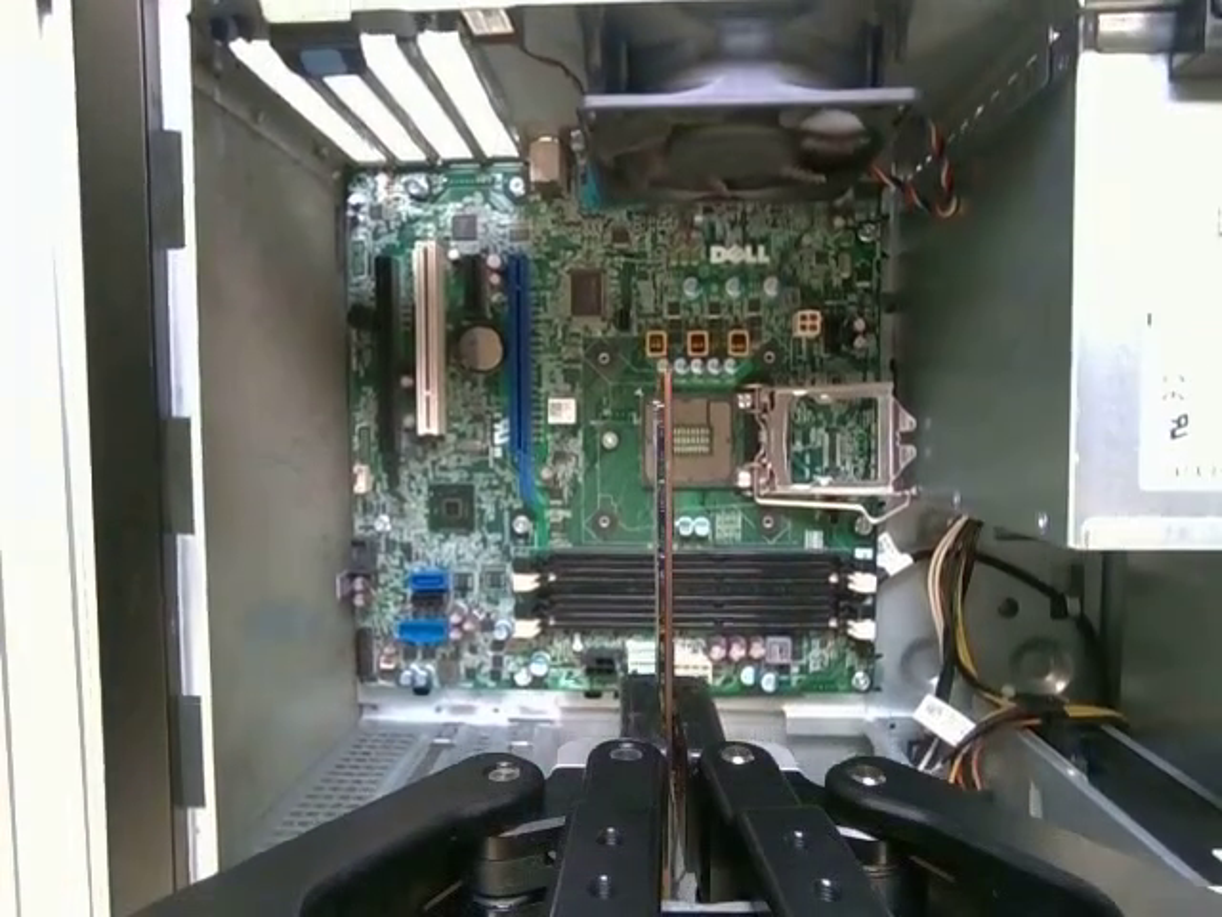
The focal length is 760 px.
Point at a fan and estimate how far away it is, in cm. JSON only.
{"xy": [757, 106], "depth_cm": 20.1}
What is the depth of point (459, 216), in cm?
34.5
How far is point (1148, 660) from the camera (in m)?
0.316
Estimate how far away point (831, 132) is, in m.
0.222
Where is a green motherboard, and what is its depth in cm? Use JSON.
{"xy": [506, 507], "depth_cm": 35.3}
